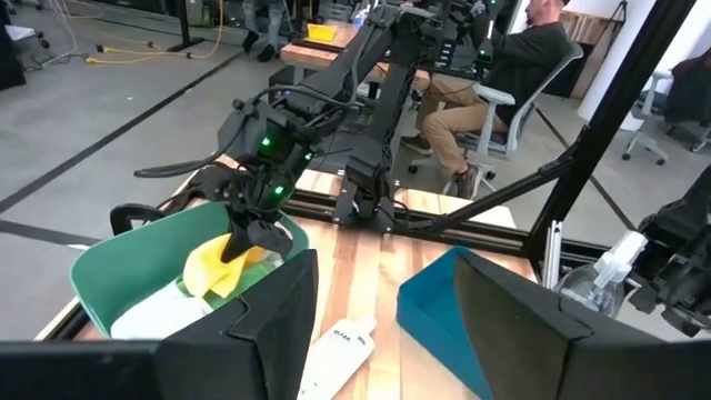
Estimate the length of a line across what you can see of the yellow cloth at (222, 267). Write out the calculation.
Real size ≈ 7.5 cm
Edges: (198, 247), (238, 281)
Size in pixels = √((238 − 198)² + (281 − 247)²) = 52 px
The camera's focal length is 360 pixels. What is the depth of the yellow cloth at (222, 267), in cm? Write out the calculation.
Depth = focal length × real size ÷ size in pixels = 360 × 7.5 ÷ 52 = 51.9 cm
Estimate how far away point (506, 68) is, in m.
1.808
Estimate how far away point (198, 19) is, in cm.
460.0
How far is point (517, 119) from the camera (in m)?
1.849
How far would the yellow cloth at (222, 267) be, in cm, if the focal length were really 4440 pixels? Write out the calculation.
Depth = focal length × real size ÷ size in pixels = 4440 × 7.5 ÷ 52 = 640.4 cm
